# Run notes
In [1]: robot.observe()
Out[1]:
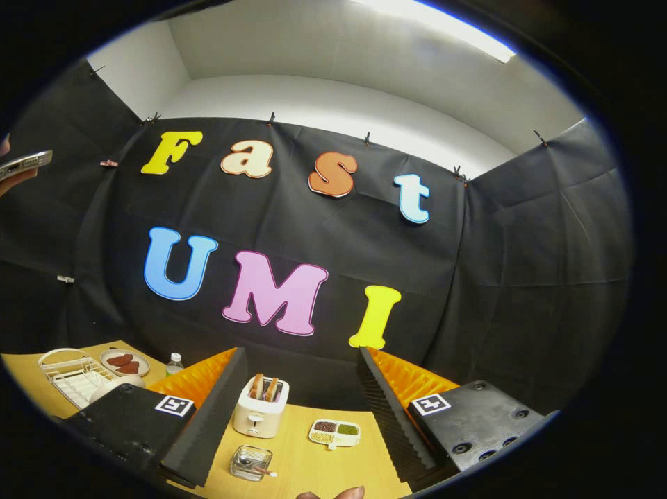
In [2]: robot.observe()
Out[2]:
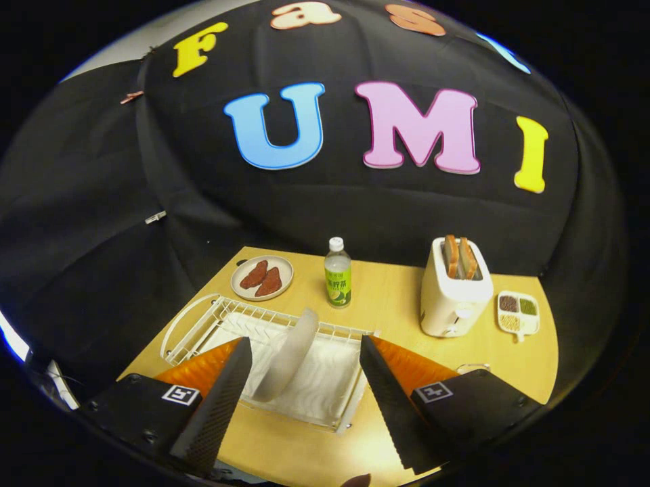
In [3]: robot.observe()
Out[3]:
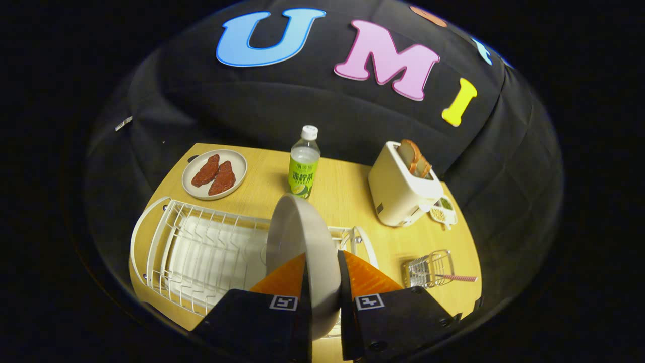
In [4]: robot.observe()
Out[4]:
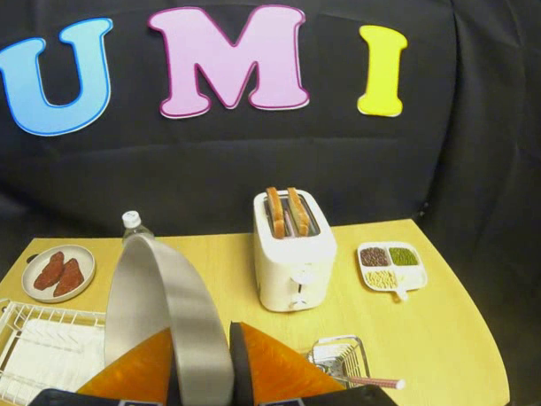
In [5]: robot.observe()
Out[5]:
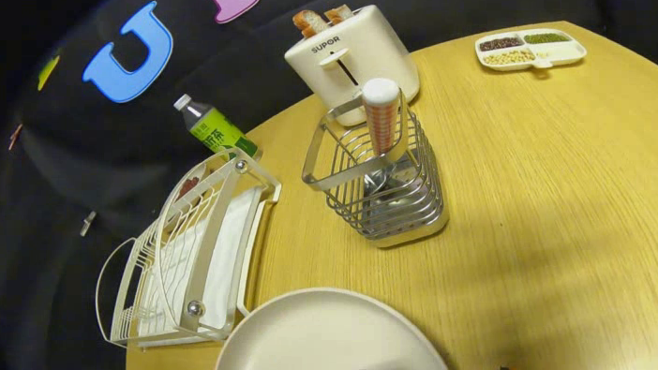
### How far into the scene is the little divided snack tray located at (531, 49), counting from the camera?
32.8cm

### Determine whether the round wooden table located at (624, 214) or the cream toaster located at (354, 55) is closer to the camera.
the round wooden table

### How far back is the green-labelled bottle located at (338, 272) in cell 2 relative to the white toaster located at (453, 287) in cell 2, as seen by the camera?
11.2cm

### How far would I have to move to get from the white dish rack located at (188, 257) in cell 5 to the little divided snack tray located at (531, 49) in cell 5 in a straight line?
63.0cm

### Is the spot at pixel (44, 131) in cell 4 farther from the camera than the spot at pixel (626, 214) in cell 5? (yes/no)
yes

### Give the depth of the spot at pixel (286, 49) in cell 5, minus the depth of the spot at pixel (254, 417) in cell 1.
29.7cm

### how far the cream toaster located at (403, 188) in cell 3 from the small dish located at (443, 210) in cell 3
32.3cm

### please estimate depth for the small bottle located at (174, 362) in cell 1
44.8cm

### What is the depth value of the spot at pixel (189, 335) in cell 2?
40.3cm

